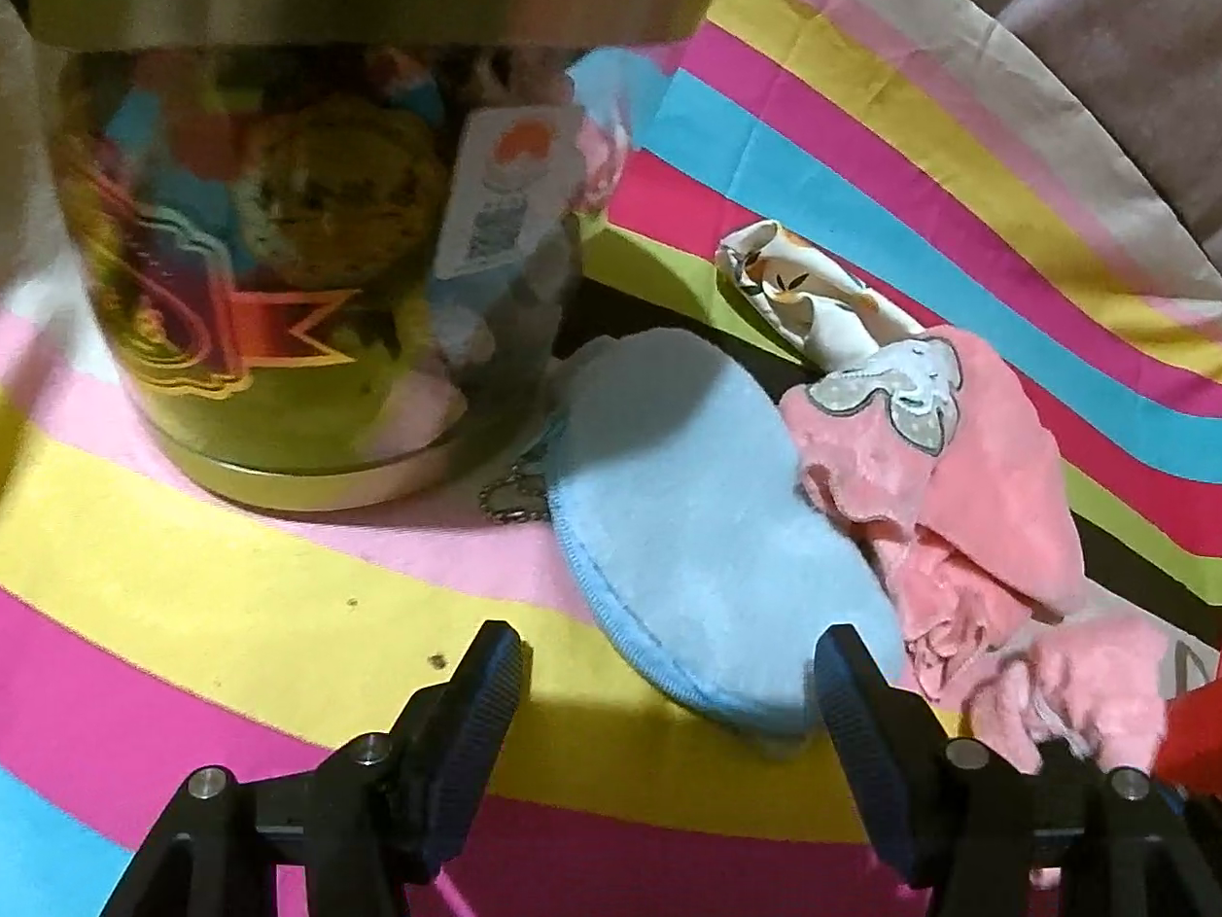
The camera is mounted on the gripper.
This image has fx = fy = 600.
(1) Looking from the camera, should the label 'the light blue soft pouch is on the right of the metal-lidded jar' be rejected?
A. yes
B. no
Solution: B. no
(2) Which side of the image, left or right, is farther from the metal-lidded jar?
A. right
B. left
Solution: A. right
(3) Using top-left origin pixel coordinates, which of the light blue soft pouch or the metal-lidded jar has the minimum vertical coordinate?
A. the metal-lidded jar
B. the light blue soft pouch
Solution: A. the metal-lidded jar
(4) If a depth image from this camera shows near things brighter, would the metal-lidded jar appear darker than the light blue soft pouch?
A. yes
B. no
Solution: B. no
